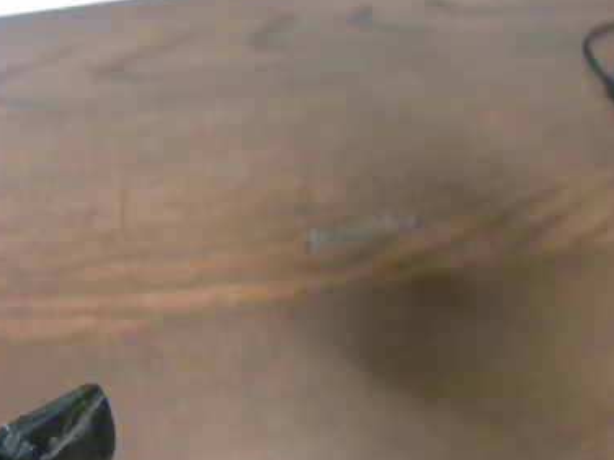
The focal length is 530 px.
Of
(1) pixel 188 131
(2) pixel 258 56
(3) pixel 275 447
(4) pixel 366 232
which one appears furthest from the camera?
(2) pixel 258 56

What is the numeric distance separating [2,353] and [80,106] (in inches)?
8.40

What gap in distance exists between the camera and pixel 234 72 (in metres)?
0.473

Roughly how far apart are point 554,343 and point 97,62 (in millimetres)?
444

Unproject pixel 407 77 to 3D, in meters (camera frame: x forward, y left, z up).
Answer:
(0.449, -0.087, 0.130)

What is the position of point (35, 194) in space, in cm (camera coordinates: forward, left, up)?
(42.5, 20.3, 2.6)

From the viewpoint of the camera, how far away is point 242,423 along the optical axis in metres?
0.316

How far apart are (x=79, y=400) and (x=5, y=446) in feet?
0.050

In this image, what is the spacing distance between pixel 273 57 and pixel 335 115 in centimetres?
9.0

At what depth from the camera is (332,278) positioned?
1.176 ft

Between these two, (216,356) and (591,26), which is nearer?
(216,356)

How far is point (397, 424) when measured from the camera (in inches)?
11.97

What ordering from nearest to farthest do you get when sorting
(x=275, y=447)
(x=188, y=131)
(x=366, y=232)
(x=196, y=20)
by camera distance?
1. (x=275, y=447)
2. (x=366, y=232)
3. (x=188, y=131)
4. (x=196, y=20)

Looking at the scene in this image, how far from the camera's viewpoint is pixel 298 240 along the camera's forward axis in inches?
14.85

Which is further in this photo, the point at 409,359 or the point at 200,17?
the point at 200,17

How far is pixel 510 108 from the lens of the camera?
419 millimetres

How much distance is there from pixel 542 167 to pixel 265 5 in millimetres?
303

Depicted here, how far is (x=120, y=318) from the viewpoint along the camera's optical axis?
0.362m

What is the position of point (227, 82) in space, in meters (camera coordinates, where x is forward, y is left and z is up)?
(0.468, 0.066, 0.126)

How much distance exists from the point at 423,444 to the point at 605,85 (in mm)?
330

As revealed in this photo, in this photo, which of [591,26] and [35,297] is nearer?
[35,297]

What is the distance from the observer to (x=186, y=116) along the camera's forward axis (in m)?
0.452

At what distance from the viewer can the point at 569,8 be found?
0.474m
